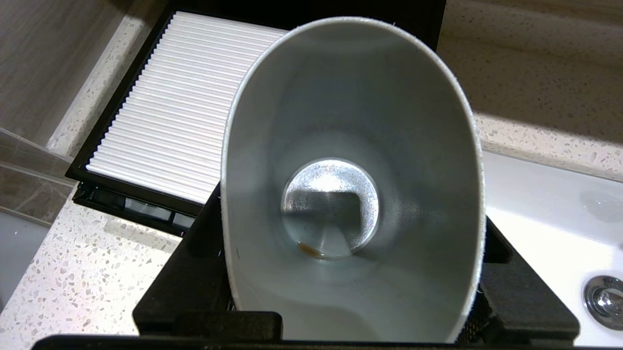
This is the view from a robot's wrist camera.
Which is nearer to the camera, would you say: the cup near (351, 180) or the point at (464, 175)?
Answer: point at (464, 175)
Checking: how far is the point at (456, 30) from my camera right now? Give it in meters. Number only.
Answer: 0.300
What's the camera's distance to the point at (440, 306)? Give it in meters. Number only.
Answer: 0.088
